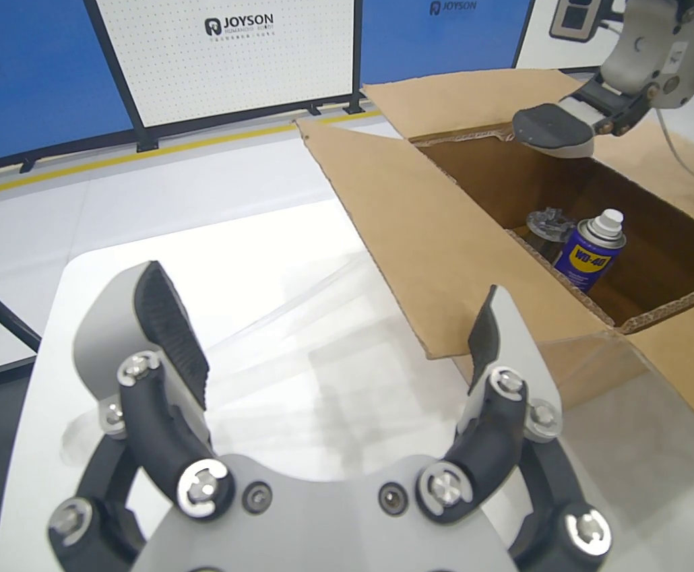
depth of the blue-and-yellow spray can at pixel (590, 251)
~12.2 inches

From the camera, how far is the spot at (129, 164)?
~73.2 inches

Estimate the depth separation of the spot at (594, 207) relative to the spot at (542, 501).
~12.6 inches

How far from the camera would you say the spot at (471, 135) is?
~12.9 inches

Work out which of the spot at (376, 44) and the spot at (62, 467) is closer to the camera.
The spot at (62, 467)

